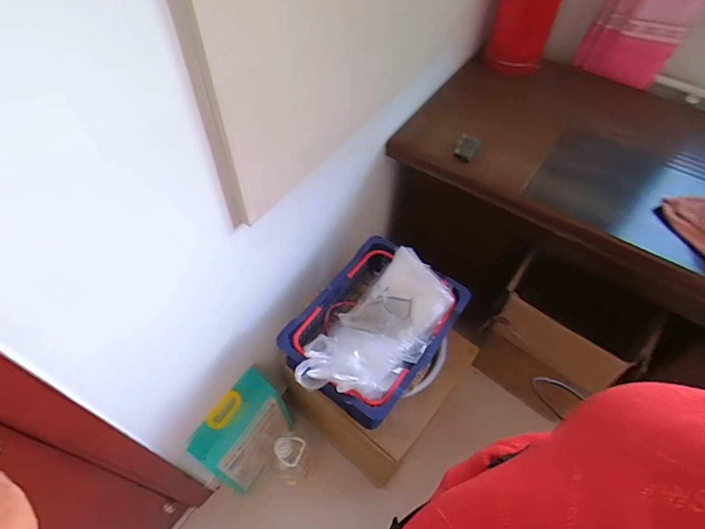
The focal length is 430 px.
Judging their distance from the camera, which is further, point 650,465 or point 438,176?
point 438,176

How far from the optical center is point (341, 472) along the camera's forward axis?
51.66 inches

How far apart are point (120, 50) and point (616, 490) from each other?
3.299 feet

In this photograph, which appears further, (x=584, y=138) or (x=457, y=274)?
(x=457, y=274)

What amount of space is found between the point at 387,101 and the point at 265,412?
1.00 m

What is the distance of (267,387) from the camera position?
110.5cm

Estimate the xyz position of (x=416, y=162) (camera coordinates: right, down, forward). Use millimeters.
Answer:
(156, -251, 1083)

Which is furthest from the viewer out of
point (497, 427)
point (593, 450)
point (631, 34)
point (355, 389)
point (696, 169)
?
point (497, 427)

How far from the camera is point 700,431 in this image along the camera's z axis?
26.2 centimetres

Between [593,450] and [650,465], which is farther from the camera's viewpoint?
[593,450]

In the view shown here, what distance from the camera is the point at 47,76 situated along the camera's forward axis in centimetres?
82.5

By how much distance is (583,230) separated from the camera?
935 millimetres

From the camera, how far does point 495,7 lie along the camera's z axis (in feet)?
3.84

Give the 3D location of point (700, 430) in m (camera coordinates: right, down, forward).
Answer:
(0.202, 0.097, 0.264)

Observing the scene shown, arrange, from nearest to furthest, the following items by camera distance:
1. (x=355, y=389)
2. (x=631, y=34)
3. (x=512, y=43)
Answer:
(x=355, y=389), (x=631, y=34), (x=512, y=43)

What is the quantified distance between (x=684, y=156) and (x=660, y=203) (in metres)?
0.13

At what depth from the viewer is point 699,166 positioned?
0.97 m

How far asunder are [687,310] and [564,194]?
0.34 meters

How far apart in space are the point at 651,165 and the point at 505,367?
0.66 m

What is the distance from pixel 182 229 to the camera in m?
1.19

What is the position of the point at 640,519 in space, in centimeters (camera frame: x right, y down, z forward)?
(14.0, 12.5, 22.0)

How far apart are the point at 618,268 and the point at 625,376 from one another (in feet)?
0.96

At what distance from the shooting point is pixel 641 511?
22.4 cm
